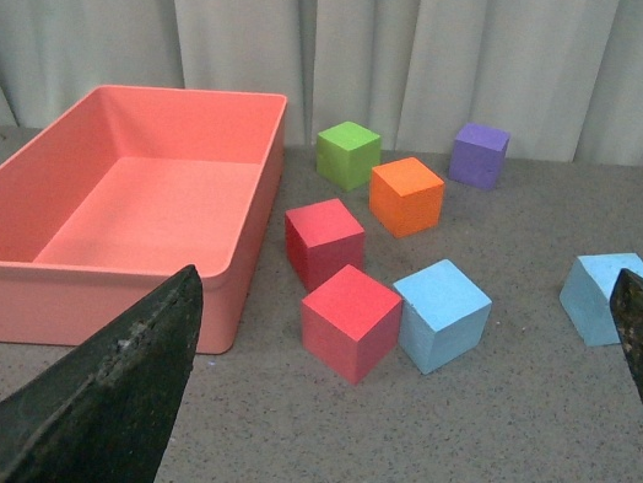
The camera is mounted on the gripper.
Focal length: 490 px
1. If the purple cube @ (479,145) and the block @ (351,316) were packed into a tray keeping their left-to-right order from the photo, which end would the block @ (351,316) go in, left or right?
left
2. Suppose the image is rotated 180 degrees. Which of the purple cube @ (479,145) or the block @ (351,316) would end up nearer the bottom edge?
the purple cube
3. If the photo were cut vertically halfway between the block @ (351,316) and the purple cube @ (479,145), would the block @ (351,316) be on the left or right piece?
left
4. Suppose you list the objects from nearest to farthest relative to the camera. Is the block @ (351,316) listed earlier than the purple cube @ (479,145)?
yes
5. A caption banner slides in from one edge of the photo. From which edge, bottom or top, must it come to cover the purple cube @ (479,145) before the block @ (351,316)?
top
